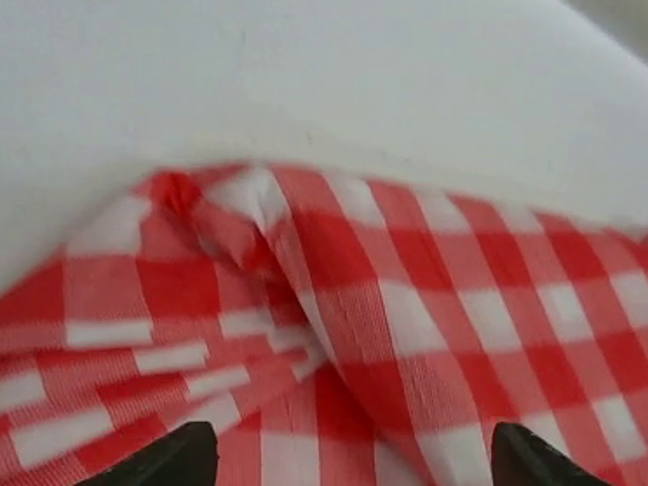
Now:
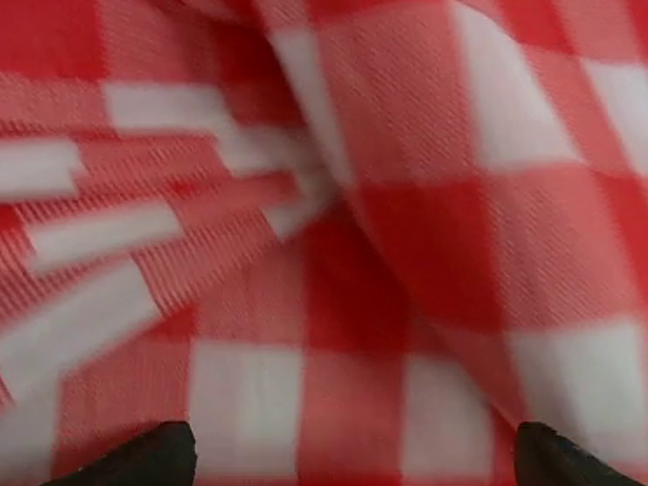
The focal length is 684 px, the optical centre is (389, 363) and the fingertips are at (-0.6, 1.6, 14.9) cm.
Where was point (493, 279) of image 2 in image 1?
[407, 408]
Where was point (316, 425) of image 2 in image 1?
[328, 479]
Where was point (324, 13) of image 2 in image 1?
[320, 286]
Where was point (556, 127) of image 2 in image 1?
[435, 332]
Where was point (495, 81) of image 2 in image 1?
[403, 312]
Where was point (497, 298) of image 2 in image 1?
[410, 417]
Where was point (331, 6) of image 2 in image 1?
[323, 283]
